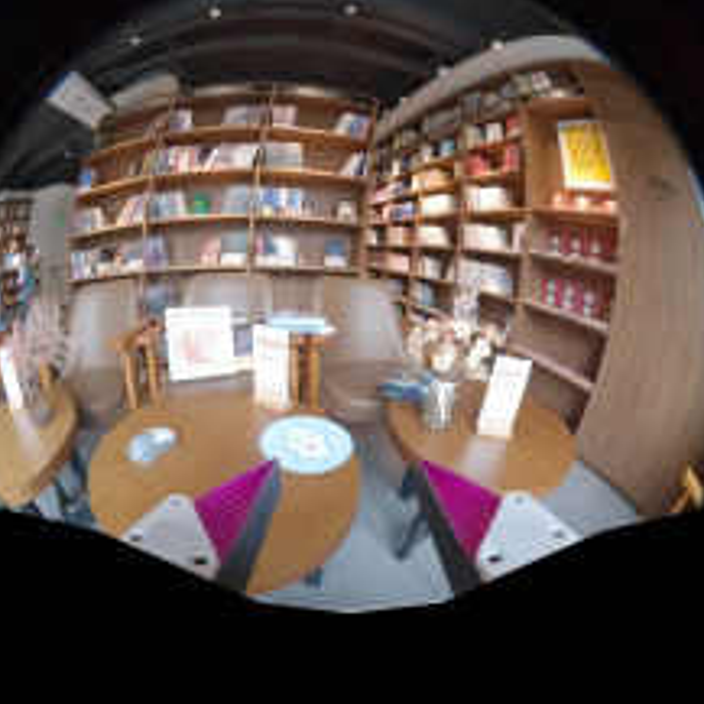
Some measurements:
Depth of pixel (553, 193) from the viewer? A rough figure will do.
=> Approximately 60 in.
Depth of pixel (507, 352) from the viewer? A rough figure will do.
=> Approximately 79 in.
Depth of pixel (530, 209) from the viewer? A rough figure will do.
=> Approximately 64 in.
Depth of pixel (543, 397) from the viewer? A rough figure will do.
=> Approximately 74 in.
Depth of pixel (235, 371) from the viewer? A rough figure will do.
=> Approximately 43 in.
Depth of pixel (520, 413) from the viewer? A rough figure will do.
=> Approximately 31 in.
